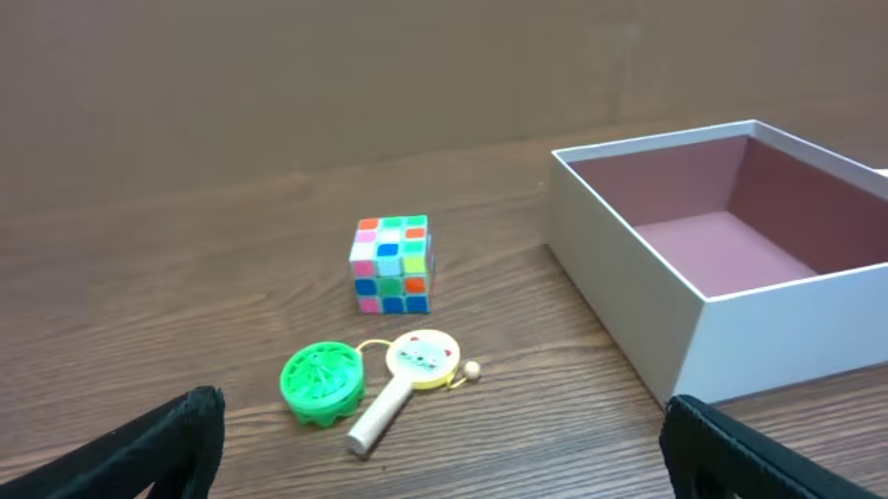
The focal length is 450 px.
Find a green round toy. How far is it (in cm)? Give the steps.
Position in the image: (322, 376)
Opposite edges: (280, 383), (364, 383)
Apparent size = 364 - 280 = 84 px
Actual size: about 5.2 cm
Depth = focal length * actual size / apparent size = 450 * 5.2 / 84 = 27.9 cm
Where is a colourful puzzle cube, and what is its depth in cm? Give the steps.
Position in the image: (390, 261)
Opposite edges: (391, 216), (391, 312)
Apparent size = 312 - 216 = 96 px
Actual size: about 7.6 cm
Depth = focal length * actual size / apparent size = 450 * 7.6 / 96 = 35.6 cm
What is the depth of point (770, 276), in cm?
35.9
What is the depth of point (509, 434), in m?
0.266
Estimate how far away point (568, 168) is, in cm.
34.3
